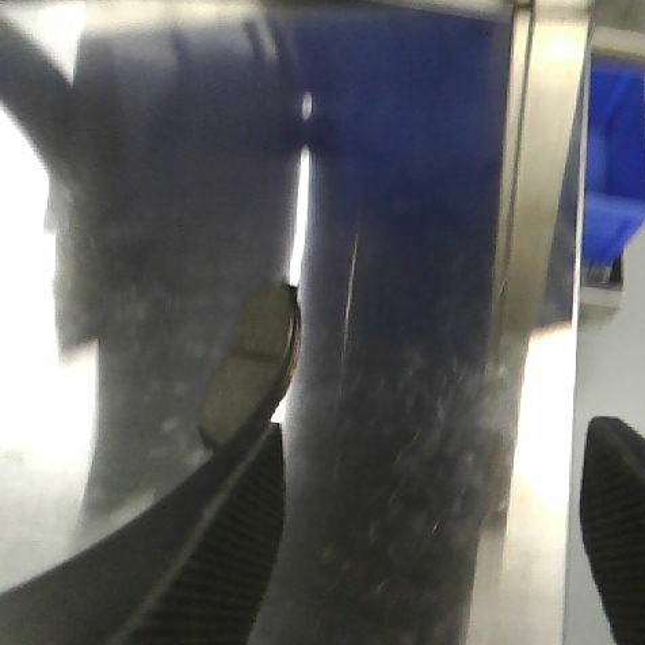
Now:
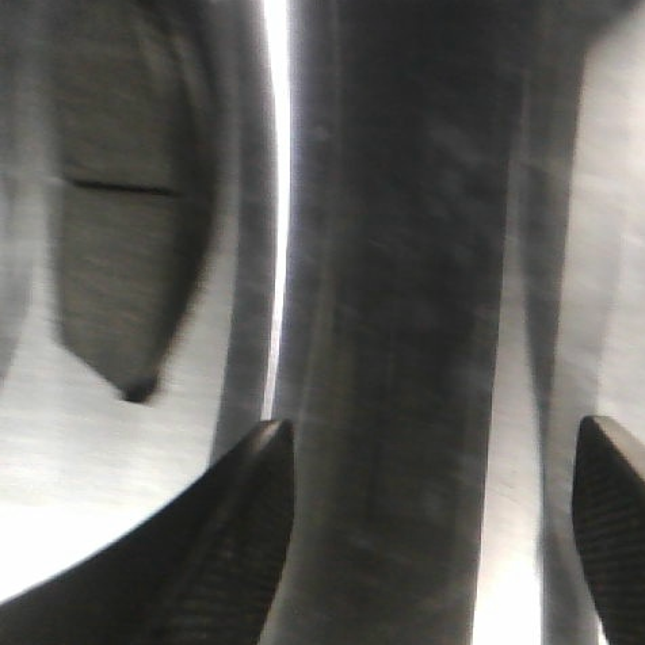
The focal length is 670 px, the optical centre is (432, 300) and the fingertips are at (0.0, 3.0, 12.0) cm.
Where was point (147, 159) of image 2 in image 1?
[274, 345]
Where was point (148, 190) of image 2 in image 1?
[271, 357]
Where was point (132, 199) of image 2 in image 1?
[263, 360]
